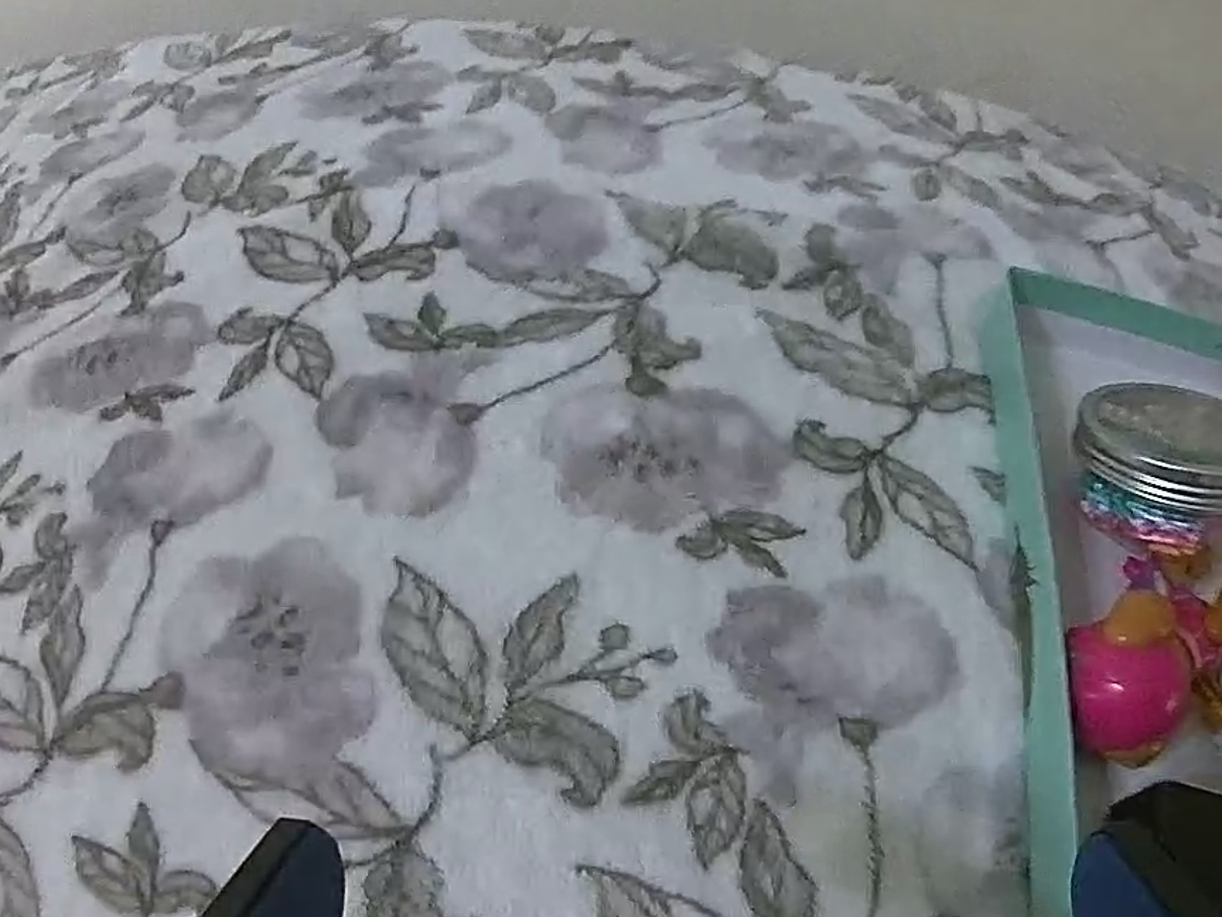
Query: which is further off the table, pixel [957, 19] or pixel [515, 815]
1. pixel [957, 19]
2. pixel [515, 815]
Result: 1
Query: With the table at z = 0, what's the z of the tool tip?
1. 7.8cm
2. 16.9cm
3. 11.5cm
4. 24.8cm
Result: 1
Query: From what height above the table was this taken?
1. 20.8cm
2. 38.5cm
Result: 1
